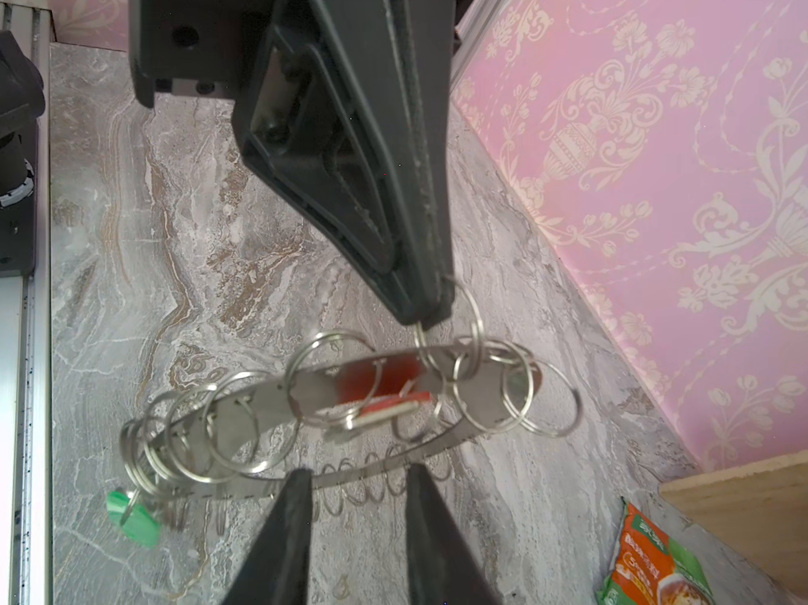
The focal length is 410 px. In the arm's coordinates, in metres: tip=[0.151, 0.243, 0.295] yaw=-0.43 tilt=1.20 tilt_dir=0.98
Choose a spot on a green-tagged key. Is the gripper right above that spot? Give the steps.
Green-tagged key: pixel (143, 530)
Going straight down, the gripper lands at: (203, 581)
Error right in the image ≈ -0.048 m
Error up in the image ≈ 0.026 m
Image right, in the arm's axes = (cos(yaw), sin(yaw)) = (cos(-0.43), sin(-0.43)) = (0.909, -0.417)
Image up, in the arm's axes = (-sin(yaw), cos(yaw)) = (0.417, 0.909)
Move = error right × image right + error up × image up = -0.048 × (0.909, -0.417) + 0.026 × (0.417, 0.909) = (-0.033, 0.044) m
New position = tip + move = (0.151, 0.243) + (-0.033, 0.044) = (0.118, 0.287) m
Length of the move = √((-0.033)² + 0.044²) = 0.055 m
Lined up (within 0.02 m)? 0.055 ≥ 0.02, so no
